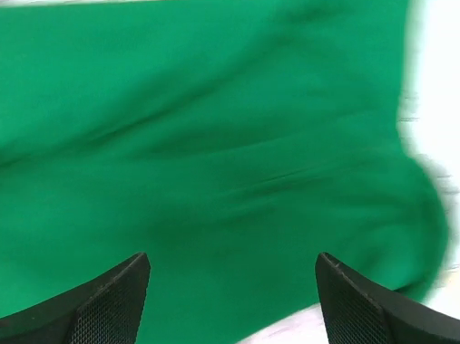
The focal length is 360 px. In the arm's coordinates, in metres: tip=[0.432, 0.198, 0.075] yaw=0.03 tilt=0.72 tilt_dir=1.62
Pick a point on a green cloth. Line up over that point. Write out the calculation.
Green cloth: pixel (212, 134)
Going straight down, the gripper lands at: (234, 232)
Error right in the picture ≈ -0.011 m
Error up in the picture ≈ 0.055 m
Picture right, in the arm's axes = (cos(yaw), sin(yaw)) = (cos(0.03), sin(0.03)) = (1.000, 0.030)
Picture up, in the arm's axes = (-sin(yaw), cos(yaw)) = (-0.030, 1.000)
Move = error right × picture right + error up × picture up = -0.011 × (1.000, 0.030) + 0.055 × (-0.030, 1.000) = (-0.013, 0.055) m
Goal = tip + move = (0.432, 0.198) + (-0.013, 0.055) = (0.419, 0.253) m
Distance to move = √((-0.013)² + 0.055²) = 0.057 m
Lined up before the move (within 0.02 m)? 0.057 ≥ 0.02, so no
